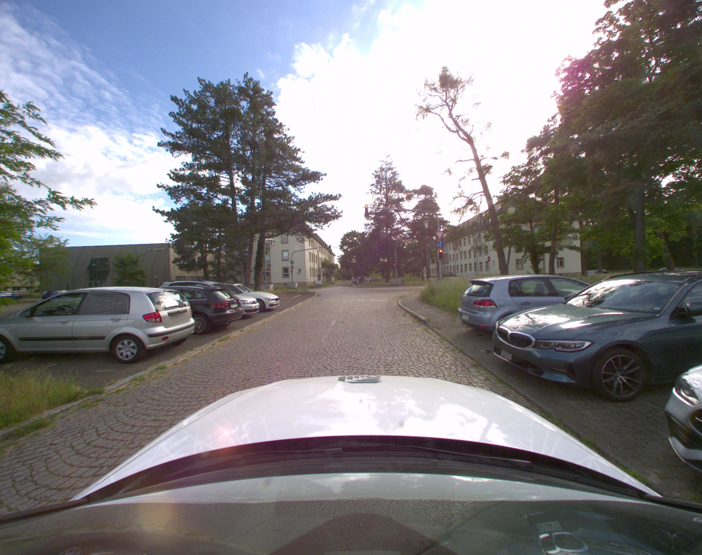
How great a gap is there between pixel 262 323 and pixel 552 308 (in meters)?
9.10

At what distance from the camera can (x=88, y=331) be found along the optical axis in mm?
5216

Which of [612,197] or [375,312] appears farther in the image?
[375,312]

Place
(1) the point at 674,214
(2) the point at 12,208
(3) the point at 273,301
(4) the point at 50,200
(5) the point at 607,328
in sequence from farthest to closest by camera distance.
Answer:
(1) the point at 674,214 > (3) the point at 273,301 > (4) the point at 50,200 > (2) the point at 12,208 > (5) the point at 607,328

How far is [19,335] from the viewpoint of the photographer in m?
5.19

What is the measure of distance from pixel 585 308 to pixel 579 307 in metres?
0.14

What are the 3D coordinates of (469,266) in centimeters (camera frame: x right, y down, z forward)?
(2987, -251, 6918)

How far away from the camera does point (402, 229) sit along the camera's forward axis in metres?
43.6

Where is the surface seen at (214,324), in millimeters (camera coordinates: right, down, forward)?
(-4294, 1446, 7981)

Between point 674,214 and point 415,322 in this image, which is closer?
point 415,322

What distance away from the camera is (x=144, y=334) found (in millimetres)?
5258

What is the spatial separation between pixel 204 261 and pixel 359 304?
47422 mm

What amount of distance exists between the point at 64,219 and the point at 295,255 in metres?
45.5

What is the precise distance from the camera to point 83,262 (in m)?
55.1

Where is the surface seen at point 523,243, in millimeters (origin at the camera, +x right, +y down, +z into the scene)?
(17784, -3375, 27791)

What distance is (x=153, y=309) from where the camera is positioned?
546 centimetres

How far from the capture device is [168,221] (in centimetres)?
2170

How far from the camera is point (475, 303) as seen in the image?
6.30 m

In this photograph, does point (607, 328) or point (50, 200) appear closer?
point (607, 328)

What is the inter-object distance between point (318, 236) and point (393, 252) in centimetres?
3835

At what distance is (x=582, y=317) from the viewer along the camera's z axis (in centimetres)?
359

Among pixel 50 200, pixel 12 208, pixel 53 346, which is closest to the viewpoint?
pixel 53 346

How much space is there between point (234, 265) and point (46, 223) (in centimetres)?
4174
